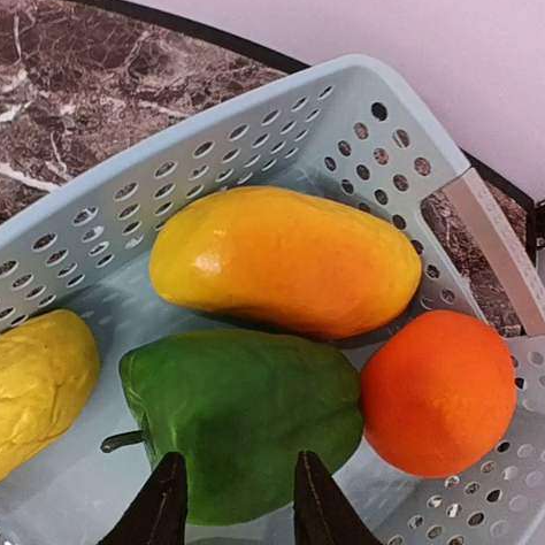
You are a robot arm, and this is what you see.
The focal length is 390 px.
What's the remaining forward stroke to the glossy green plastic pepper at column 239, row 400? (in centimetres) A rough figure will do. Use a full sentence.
Along the gripper's pointing direction, the glossy green plastic pepper at column 239, row 400 lies ahead of the fingertips by 3 centimetres.

